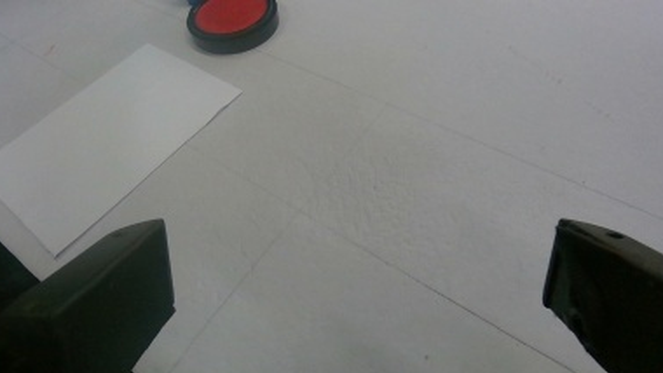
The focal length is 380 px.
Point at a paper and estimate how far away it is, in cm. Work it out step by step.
Position in the image: (105, 138)
Endpoints: (14, 214), (185, 63)
Size in the image = √((185 − 14)² + (214 − 63)²) = 228 px
Physical size ≈ 14.7 cm
Depth = focal length × physical size / size in the image = 380 × 14.7 / 228 = 24.5 cm
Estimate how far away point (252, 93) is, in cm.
25.4
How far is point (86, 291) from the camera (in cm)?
6.0
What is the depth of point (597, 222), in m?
0.186
